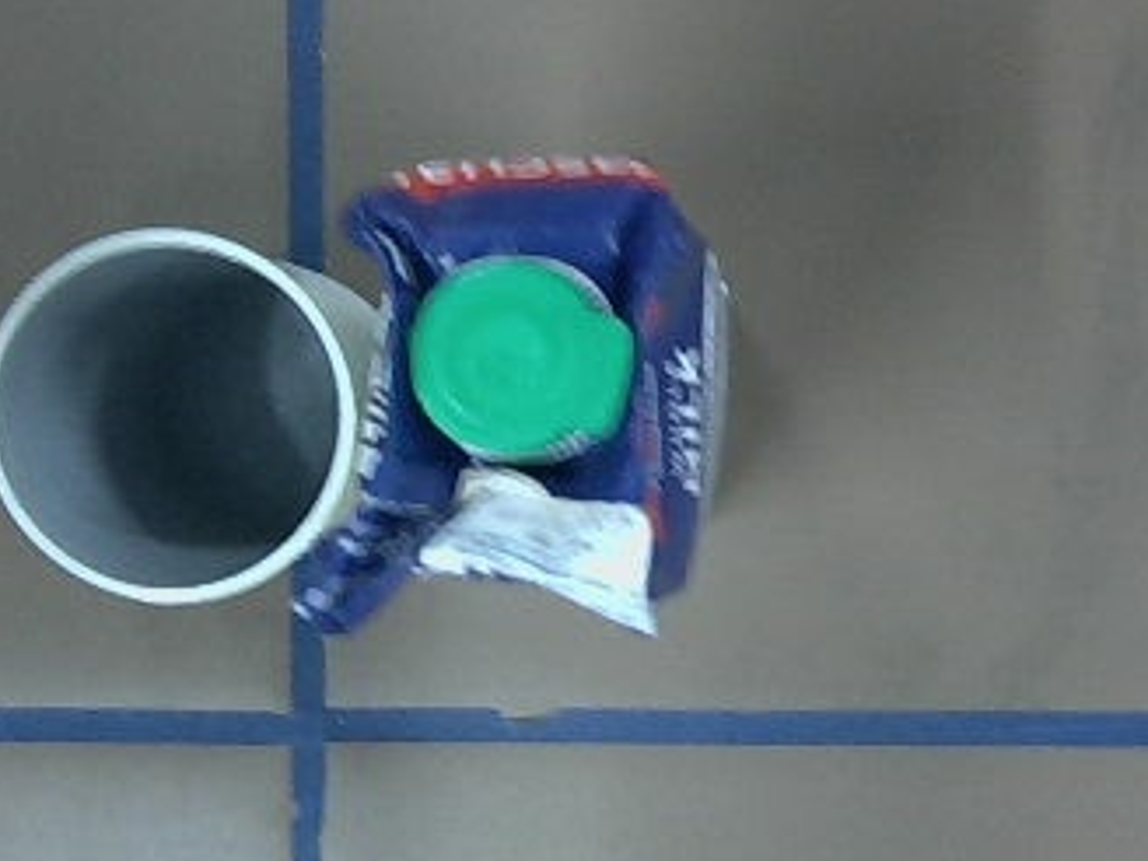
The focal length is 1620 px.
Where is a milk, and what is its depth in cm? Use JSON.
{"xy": [523, 390], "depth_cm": 25.0}
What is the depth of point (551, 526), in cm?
25.3
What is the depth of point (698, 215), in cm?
43.9
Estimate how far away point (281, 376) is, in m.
0.448
